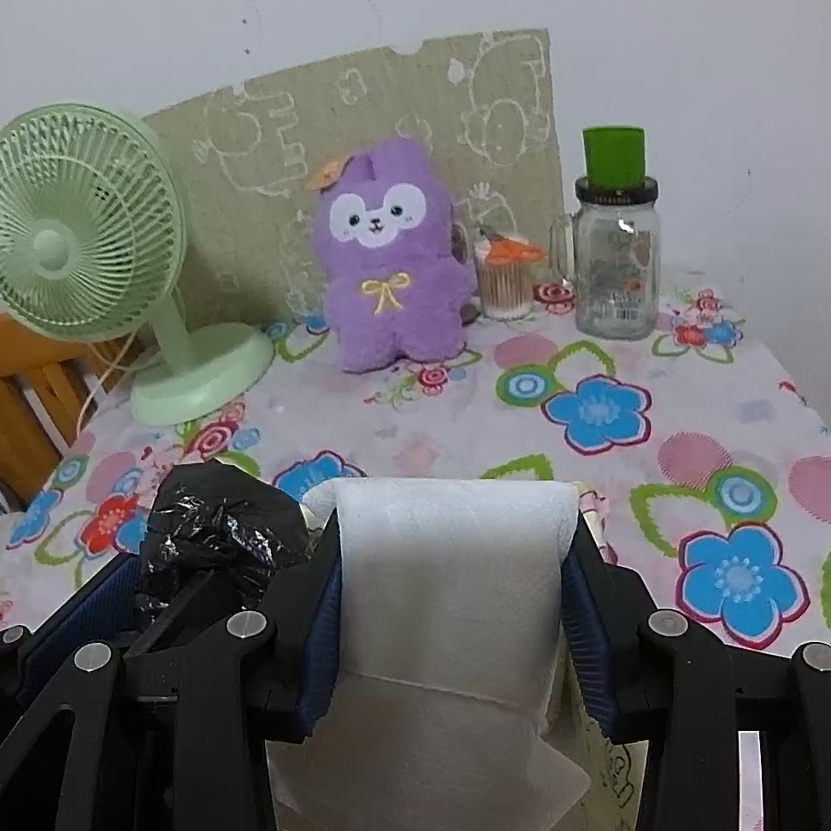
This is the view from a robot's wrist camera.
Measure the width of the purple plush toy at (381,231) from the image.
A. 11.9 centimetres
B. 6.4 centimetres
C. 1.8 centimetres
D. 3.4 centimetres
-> A
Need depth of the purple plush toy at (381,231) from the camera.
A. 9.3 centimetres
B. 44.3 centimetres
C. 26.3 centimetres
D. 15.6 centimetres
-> B
